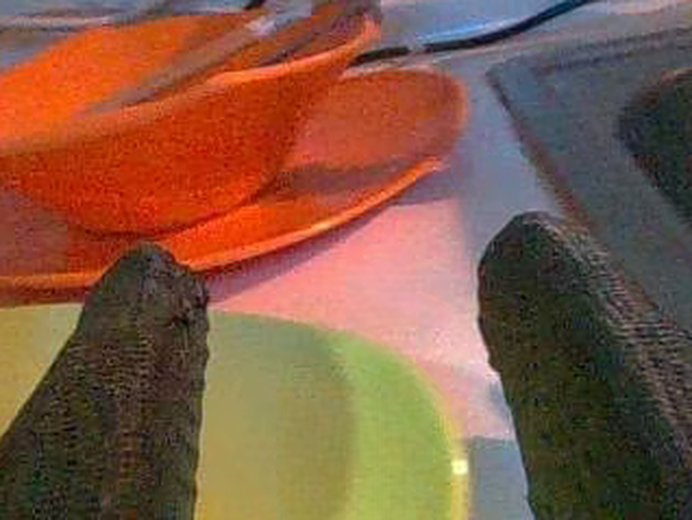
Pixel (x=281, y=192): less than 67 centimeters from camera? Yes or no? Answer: yes
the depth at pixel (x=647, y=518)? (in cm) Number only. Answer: 6.7
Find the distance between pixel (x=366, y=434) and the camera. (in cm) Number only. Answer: 16.9
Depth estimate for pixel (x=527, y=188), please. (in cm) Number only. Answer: 30.5
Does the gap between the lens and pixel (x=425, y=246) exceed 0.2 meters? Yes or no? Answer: yes
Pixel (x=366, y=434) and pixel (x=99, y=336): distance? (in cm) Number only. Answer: 9.7
